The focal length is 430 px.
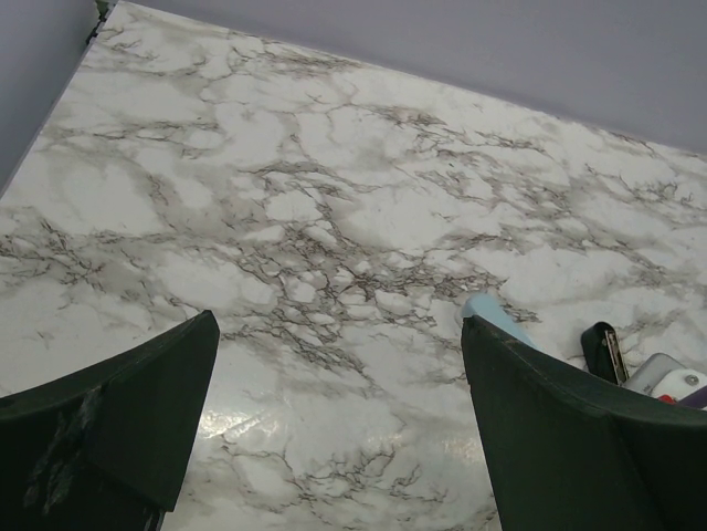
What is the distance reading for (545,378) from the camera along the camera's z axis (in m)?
0.09

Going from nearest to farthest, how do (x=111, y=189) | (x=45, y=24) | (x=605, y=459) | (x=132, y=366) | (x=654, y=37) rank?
(x=605, y=459), (x=132, y=366), (x=111, y=189), (x=45, y=24), (x=654, y=37)

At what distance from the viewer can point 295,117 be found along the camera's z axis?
0.52 meters

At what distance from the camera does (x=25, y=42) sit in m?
0.44

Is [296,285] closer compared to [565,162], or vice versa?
[296,285]

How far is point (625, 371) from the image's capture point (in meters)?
0.43

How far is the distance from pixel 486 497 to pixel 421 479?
0.201ft

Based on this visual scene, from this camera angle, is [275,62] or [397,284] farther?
[275,62]

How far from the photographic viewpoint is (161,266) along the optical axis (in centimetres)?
40.4

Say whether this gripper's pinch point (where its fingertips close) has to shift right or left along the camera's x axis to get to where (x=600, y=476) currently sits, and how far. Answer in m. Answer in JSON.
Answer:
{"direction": "right", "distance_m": 0.044}

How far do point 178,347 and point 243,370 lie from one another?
0.905ft

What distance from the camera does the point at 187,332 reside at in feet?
0.41

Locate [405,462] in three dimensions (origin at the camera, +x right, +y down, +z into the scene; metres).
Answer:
(0.043, 0.167, 0.375)

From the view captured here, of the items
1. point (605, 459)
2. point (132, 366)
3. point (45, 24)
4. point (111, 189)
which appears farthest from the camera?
point (45, 24)

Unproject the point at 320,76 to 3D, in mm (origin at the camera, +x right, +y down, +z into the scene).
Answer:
(-46, -250, 556)

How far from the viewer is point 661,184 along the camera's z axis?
60.8 cm

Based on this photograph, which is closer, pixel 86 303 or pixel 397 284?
pixel 86 303

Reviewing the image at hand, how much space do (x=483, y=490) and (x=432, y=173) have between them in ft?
1.13

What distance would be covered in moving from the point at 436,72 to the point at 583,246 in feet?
1.00

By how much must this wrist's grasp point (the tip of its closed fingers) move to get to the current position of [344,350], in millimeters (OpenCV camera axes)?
(-5, 56, 258)

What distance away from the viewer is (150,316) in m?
0.38

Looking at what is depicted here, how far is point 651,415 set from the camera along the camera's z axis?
6.5cm

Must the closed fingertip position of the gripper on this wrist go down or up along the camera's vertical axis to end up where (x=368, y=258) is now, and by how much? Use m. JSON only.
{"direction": "up", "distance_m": 0.032}

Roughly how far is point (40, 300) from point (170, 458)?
0.34 metres

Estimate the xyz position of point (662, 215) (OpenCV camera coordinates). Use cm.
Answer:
(41.5, -7.5, 58.1)

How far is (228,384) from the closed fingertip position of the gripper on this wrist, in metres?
0.26

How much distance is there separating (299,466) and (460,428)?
149 millimetres
